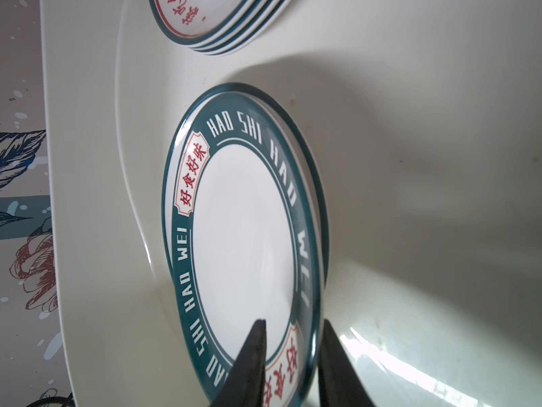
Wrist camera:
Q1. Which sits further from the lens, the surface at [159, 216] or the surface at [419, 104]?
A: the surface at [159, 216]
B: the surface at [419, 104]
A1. A

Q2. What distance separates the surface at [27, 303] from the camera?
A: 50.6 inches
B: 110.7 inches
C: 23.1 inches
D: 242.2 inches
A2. C

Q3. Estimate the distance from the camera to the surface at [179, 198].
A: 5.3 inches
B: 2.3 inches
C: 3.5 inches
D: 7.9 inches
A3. D

